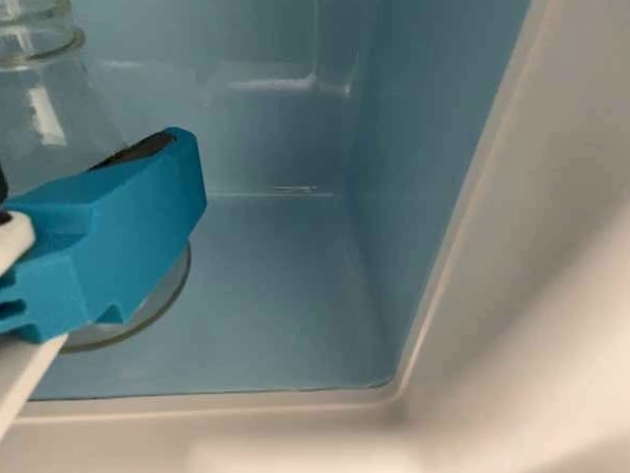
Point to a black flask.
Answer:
can't see any black flask
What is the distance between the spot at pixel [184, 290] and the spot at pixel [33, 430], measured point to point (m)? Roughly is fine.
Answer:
0.07
